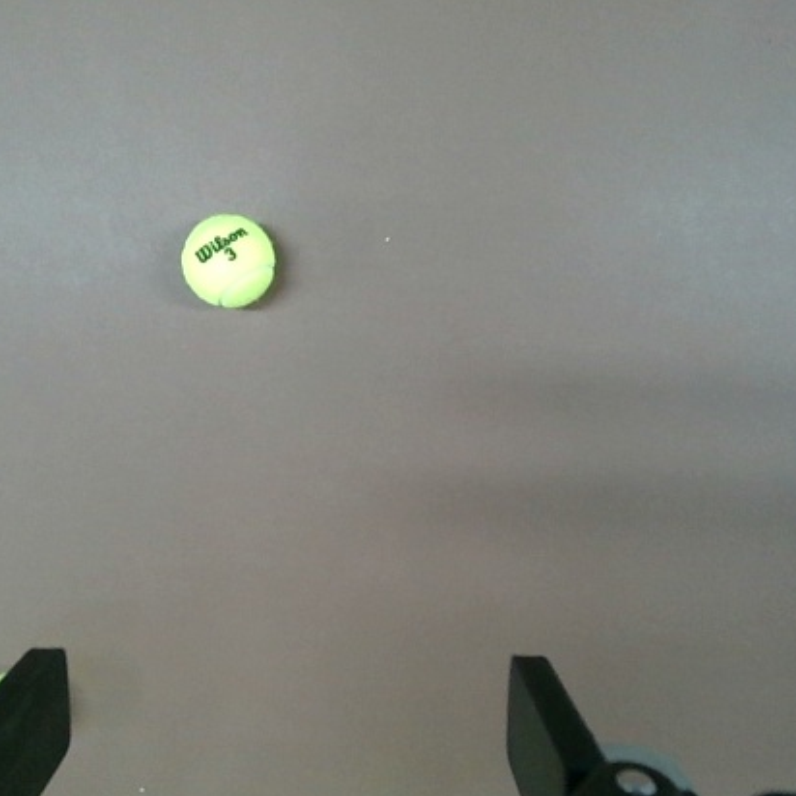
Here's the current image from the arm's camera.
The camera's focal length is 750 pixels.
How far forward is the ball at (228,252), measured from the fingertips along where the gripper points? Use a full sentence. The forward offset of the ball at (228,252) from the gripper's fingertips along the gripper's axis is 39 cm.
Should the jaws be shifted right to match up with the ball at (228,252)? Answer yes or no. no
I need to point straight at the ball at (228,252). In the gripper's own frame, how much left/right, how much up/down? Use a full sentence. It's 7 cm left and 15 cm up in the gripper's frame.
